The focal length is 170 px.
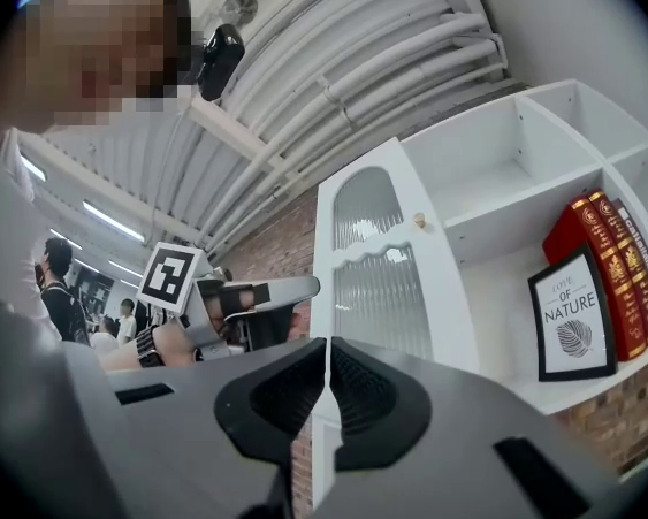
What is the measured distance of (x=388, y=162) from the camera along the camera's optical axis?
38.5cm

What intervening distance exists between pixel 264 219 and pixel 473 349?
178.0 cm

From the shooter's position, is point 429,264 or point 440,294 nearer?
point 440,294

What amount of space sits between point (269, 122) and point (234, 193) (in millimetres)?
659

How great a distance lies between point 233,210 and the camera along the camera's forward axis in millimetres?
1720

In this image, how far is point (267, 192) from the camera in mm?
1329

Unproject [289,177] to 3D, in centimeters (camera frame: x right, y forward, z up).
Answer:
(-26.3, 121.8, 61.2)

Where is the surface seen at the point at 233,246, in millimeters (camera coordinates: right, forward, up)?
(-1197, 2148, 163)

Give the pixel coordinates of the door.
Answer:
(383, 274)

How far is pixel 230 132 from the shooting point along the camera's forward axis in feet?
3.457

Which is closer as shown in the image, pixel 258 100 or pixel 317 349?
pixel 317 349

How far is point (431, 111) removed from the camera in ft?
2.417

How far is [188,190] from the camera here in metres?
1.753

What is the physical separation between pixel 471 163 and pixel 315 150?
2.980ft

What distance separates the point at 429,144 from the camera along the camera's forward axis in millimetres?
398

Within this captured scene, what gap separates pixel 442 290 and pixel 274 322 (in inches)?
9.27

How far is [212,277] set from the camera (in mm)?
157
